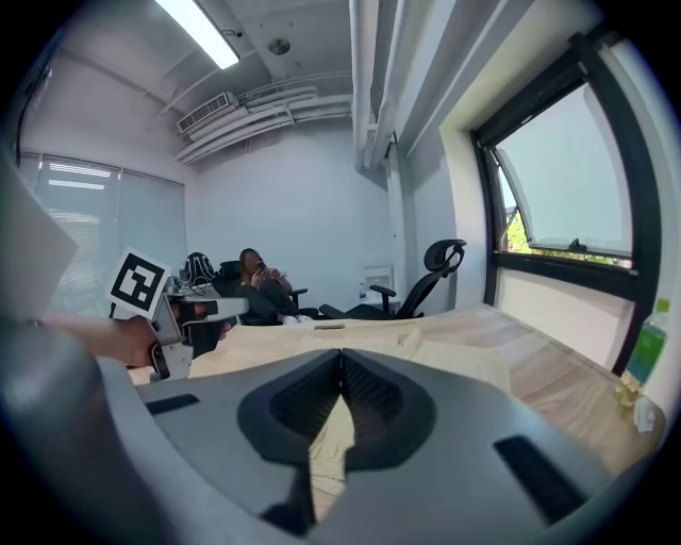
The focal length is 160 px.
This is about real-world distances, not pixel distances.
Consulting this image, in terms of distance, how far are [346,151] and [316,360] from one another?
231.9cm

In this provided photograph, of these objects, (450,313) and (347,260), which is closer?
(450,313)

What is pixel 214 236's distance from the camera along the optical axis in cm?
205.2

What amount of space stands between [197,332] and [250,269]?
44.06 inches

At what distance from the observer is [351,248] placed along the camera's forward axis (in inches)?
76.50

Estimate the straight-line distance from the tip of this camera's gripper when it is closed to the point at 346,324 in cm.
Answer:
51.3

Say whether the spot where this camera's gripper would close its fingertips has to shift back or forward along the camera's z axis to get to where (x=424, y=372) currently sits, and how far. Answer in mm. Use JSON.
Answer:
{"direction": "back", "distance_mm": 38}

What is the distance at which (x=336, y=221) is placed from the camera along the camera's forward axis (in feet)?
6.286

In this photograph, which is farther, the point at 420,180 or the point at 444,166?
the point at 420,180

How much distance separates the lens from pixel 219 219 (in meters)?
2.015

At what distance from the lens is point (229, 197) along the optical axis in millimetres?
1967

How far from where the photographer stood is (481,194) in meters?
0.787

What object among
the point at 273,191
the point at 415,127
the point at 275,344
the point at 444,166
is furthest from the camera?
the point at 273,191

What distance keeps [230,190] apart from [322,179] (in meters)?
1.410

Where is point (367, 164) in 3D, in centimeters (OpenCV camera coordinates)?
(33.1, -127.2, 173.8)

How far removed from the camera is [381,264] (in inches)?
76.23

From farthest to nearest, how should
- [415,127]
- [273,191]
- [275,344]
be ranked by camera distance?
1. [273,191]
2. [415,127]
3. [275,344]

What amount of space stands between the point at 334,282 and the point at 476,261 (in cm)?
150.9

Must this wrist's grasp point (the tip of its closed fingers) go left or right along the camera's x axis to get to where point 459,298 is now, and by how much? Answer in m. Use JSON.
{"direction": "right", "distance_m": 0.788}

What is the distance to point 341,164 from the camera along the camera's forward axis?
1825 mm

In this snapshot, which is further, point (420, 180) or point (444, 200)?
point (420, 180)

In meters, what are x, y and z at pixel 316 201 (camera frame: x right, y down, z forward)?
(-0.299, -0.837, 1.901)

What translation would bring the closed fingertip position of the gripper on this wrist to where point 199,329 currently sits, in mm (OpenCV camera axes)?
(-196, 35, 72)

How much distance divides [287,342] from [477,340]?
58.9 cm

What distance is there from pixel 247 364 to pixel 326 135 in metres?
2.487

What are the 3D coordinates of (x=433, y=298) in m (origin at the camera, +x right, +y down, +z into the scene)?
(0.768, 0.247, 1.200)

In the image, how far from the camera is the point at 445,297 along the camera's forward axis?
1.028m
